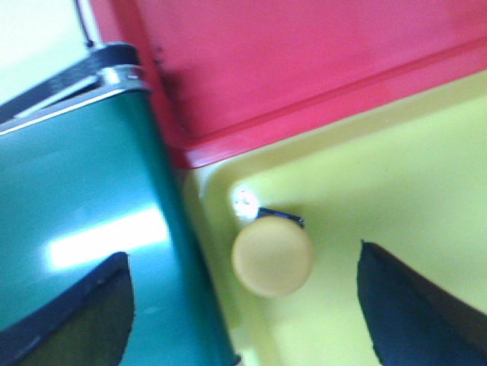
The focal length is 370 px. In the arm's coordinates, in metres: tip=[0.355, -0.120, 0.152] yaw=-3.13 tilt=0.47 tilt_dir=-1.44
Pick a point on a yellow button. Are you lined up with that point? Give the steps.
Yellow button: pixel (272, 257)
Where the gripper would land: (257, 256)
Offset right in the picture: about 0.007 m
Offset up in the picture: about -0.001 m
Picture right, in the arm's axes = (cos(yaw), sin(yaw)) = (cos(-3.13), sin(-3.13)) = (-1.000, -0.012)
Picture up, in the arm's axes = (-sin(yaw), cos(yaw)) = (0.012, -1.000)
Move = offset right * picture right + offset up * picture up = 0.007 * (-1.000, -0.012) + (-0.001) * (0.012, -1.000) = (-0.007, 0.001) m
Goal = tip + move = (0.355, -0.120) + (-0.007, 0.001) = (0.348, -0.119) m
Distance to move = sqrt((-0.007)^2 + 0.001^2) = 0.007 m
Lined up (within 0.02 m)? 0.007 < 0.02, so yes
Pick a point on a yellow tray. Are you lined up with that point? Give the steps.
Yellow tray: pixel (396, 175)
Where the gripper would land: (257, 256)
Offset right in the picture: about 0.089 m
Offset up in the picture: about 0.043 m
Picture right, in the arm's axes = (cos(yaw), sin(yaw)) = (cos(-3.13), sin(-3.13)) = (-1.000, -0.012)
Picture up, in the arm's axes = (-sin(yaw), cos(yaw)) = (0.012, -1.000)
Move = offset right * picture right + offset up * picture up = 0.089 * (-1.000, -0.012) + 0.043 * (0.012, -1.000) = (-0.088, -0.044) m
Goal = tip + move = (0.355, -0.120) + (-0.088, -0.044) = (0.267, -0.164) m
Distance to move = sqrt((-0.088)^2 + (-0.044)^2) = 0.098 m
Lined up (within 0.02 m)? 0.098 >= 0.02, so no
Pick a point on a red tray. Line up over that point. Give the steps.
Red tray: pixel (304, 62)
Where the gripper would land: (257, 256)
Offset right in the picture: about 0.031 m
Offset up in the picture: about 0.120 m
Picture right, in the arm's axes = (cos(yaw), sin(yaw)) = (cos(-3.13), sin(-3.13)) = (-1.000, -0.012)
Picture up, in the arm's axes = (-sin(yaw), cos(yaw)) = (0.012, -1.000)
Move = offset right * picture right + offset up * picture up = 0.031 * (-1.000, -0.012) + 0.120 * (0.012, -1.000) = (-0.030, -0.120) m
Goal = tip + move = (0.355, -0.120) + (-0.030, -0.120) = (0.325, -0.240) m
Distance to move = sqrt((-0.030)^2 + (-0.120)^2) = 0.124 m
Lined up before the move (within 0.02 m)? 0.124 >= 0.02, so no
